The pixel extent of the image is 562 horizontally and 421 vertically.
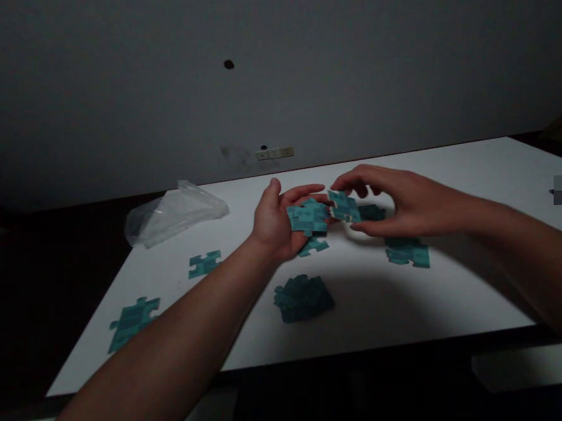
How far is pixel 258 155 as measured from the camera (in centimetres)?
129.7

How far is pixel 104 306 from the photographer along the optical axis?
1.078 ft

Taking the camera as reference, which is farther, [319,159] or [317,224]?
[319,159]

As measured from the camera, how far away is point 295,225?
0.934ft

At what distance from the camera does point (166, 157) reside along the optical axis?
1.216m

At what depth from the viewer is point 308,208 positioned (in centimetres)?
28.8

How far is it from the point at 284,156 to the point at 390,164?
0.920m

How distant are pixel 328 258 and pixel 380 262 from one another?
0.245ft

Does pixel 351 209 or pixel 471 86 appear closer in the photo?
pixel 351 209

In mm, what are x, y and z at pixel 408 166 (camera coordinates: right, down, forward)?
(327, -150, 469)

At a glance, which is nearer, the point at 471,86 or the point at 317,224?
the point at 317,224

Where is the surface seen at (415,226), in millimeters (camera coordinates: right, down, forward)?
(134, 22, 184)

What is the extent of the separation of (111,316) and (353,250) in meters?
0.372

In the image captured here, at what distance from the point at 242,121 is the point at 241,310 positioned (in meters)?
1.263

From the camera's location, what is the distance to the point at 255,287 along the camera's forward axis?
0.261 meters

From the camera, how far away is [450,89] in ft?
3.520

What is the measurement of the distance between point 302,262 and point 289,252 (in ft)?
0.166

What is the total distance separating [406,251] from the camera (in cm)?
27.6

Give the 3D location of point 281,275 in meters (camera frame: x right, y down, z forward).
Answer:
(0.002, 0.126, 0.292)

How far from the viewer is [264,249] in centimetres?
25.0

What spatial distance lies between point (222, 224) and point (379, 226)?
0.306 meters
